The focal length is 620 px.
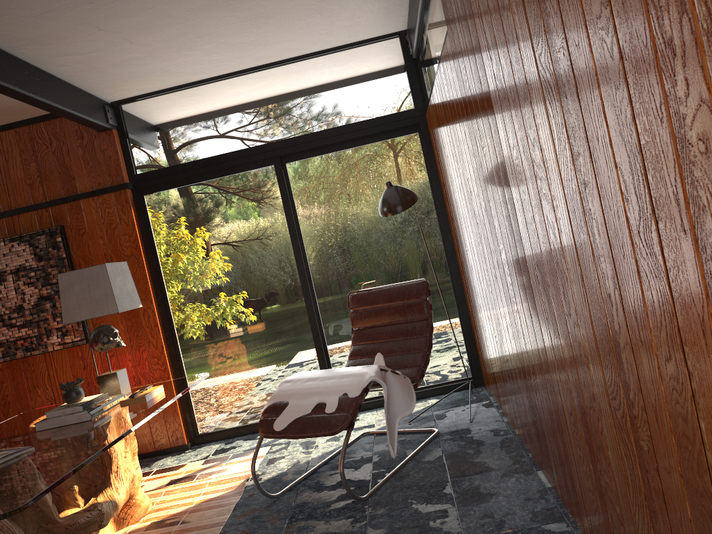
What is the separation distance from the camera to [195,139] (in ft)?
14.6

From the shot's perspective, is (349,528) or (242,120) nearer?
(349,528)

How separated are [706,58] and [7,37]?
3343mm

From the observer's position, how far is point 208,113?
4443 millimetres

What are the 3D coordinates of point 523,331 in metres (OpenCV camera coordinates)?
(0.66, 0.25, 2.43)

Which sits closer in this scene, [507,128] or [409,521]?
[507,128]

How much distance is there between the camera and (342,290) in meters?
4.48

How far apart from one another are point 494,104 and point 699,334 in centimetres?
127

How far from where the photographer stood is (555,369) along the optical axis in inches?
78.8

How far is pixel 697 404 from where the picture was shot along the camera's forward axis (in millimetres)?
1010

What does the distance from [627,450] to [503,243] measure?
1122 millimetres

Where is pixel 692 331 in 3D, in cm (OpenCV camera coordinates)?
(53, 10, 97)

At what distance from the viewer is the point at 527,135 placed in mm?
1710

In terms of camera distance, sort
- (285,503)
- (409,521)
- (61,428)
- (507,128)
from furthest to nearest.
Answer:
(285,503)
(61,428)
(409,521)
(507,128)

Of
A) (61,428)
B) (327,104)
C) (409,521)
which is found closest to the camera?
(409,521)

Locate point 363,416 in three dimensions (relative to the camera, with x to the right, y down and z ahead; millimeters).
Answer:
(51, 1043, 4313)

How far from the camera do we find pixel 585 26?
1131 millimetres

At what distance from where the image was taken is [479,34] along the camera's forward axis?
203 centimetres

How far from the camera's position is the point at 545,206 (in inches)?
66.4

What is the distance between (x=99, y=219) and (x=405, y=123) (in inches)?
90.2

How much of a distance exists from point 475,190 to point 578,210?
4.77 feet

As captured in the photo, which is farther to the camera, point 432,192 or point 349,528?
point 432,192

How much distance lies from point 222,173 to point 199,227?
1.38 ft
